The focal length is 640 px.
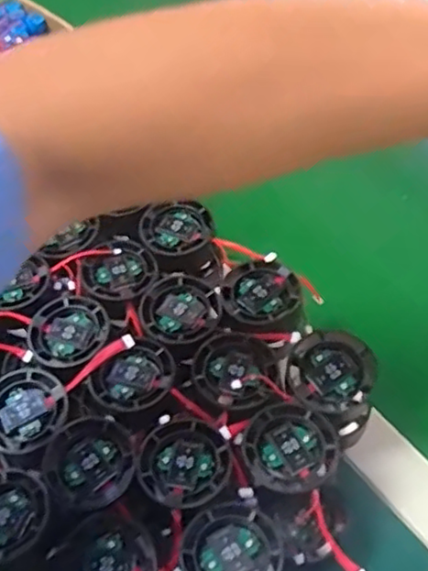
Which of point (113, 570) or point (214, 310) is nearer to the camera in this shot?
point (113, 570)

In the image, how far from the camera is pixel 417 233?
2.265 feet

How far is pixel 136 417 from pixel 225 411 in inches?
2.23

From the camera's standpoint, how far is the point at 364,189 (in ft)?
2.201

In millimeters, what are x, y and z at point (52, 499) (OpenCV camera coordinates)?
(-90, 119, 348)

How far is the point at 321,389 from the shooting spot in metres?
0.385

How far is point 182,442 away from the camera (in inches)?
14.30

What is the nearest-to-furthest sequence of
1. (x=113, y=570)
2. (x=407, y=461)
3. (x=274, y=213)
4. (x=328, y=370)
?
(x=113, y=570), (x=328, y=370), (x=407, y=461), (x=274, y=213)

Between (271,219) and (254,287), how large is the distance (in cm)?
25.5

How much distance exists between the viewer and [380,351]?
2.414 ft

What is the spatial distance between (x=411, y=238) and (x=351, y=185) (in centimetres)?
9.1

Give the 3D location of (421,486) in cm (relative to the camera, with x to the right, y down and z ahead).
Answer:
(13.7, 13.5, 43.1)

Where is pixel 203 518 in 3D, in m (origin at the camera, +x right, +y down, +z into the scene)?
(-0.006, 0.125, 0.340)

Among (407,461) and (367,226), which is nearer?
(407,461)

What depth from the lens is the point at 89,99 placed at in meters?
0.227

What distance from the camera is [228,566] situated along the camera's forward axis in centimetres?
32.3

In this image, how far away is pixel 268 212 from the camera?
66.7cm

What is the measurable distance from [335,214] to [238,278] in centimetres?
28.2

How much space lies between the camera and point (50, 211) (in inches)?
9.60

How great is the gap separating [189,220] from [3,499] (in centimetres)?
22.4

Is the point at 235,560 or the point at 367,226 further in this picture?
the point at 367,226

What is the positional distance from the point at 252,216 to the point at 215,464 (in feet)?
1.176

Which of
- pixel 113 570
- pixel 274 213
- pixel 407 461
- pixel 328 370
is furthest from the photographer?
pixel 274 213
